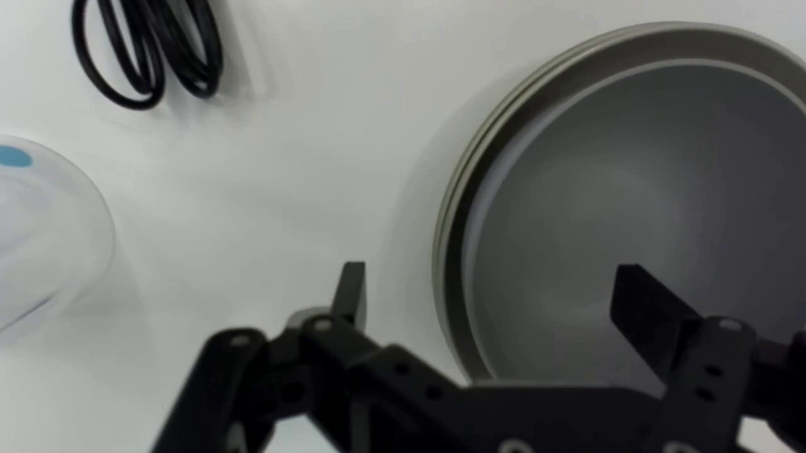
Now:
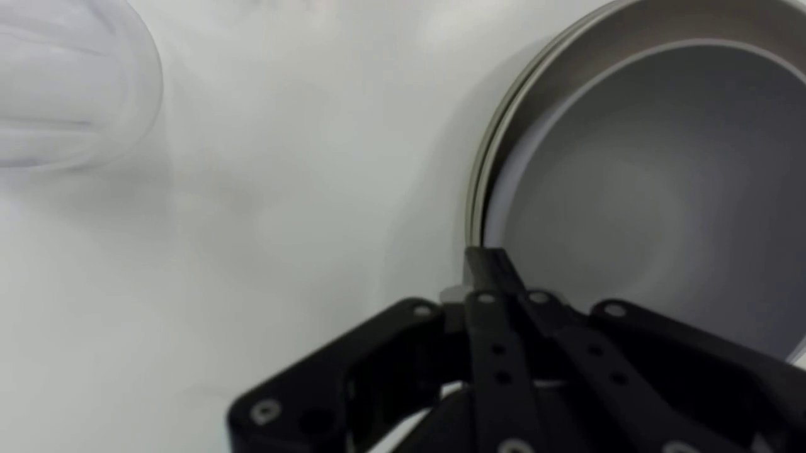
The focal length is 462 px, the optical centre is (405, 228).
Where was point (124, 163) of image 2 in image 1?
[94, 297]
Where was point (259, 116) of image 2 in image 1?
[211, 231]
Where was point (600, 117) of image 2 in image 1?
[547, 170]
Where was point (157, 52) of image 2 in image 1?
[100, 193]
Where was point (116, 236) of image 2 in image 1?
[103, 360]
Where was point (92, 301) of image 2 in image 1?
[95, 417]
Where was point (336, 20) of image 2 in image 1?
[267, 129]
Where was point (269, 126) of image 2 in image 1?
[223, 238]
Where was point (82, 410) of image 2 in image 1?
out of view
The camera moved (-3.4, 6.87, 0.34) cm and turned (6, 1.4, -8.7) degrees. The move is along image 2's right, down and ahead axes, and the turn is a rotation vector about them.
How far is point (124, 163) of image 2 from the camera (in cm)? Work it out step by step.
In image 1: (94, 297)
Lens distortion: small
With the camera's turn undone = (94, 297) rotated by (-6, -1.4, 8.7) degrees = (61, 298)
Disparity in y = 298 - 163 = 135 px
Pixels from centre = 298 - 228 = 70 px
Depth = (focal length * move down - pixels from centre * move ahead) / disparity = (462 * 6.87 - 70 * 0.34) / 135 = (3173.94 - 23.8) / 135 = 3150.14 / 135 = 23.3 cm
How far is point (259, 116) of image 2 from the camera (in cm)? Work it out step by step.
In image 1: (211, 231)
Lens distortion: small
With the camera's turn undone = (211, 231) rotated by (-6, -1.4, 8.7) degrees = (195, 249)
Disparity in y = 249 - 116 = 133 px
Pixels from centre = 249 - 228 = 21 px
Depth = (focal length * move down - pixels from centre * move ahead) / disparity = (462 * 6.87 - 21 * 0.34) / 133 = (3173.94 - 7.14) / 133 = 3166.8 / 133 = 23.8 cm
